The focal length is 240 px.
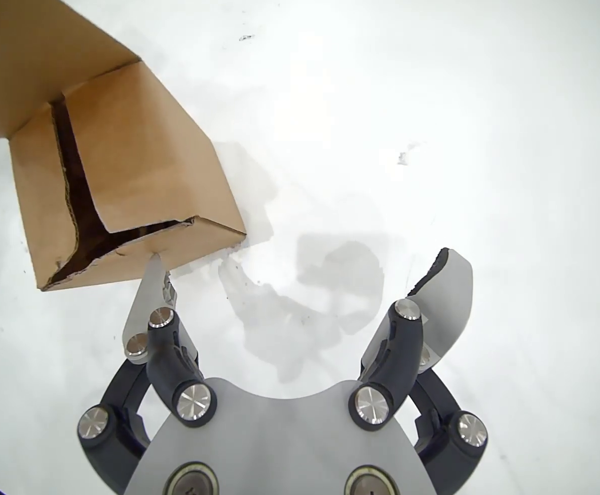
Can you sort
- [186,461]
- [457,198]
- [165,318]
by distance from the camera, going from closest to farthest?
1. [186,461]
2. [165,318]
3. [457,198]

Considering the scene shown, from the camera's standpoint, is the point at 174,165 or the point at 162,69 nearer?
the point at 174,165

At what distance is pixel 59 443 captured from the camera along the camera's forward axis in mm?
172

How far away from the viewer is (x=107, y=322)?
17.7cm

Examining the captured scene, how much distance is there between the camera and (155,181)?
0.10m

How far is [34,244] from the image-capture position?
0.329 ft

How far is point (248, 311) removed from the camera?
17.0 cm

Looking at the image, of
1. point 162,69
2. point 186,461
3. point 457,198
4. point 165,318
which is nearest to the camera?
point 186,461

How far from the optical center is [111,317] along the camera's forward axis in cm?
17.7

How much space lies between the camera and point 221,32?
18.7 centimetres

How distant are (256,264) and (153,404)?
0.12m

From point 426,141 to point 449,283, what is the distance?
0.435 feet

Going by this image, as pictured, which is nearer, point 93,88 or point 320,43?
point 93,88

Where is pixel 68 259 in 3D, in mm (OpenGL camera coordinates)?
(-102, -6, -99)

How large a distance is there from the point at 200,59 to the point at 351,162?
0.503 ft

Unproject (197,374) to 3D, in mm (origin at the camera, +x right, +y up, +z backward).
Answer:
(-30, -36, -68)

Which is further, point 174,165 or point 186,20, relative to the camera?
point 186,20

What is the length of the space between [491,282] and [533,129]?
0.383 ft

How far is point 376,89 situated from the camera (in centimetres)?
17.3

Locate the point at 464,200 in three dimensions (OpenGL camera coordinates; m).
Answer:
(0.111, 0.032, -0.163)

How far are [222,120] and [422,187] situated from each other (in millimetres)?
157

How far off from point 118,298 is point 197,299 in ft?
0.21

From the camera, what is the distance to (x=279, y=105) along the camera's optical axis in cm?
17.9
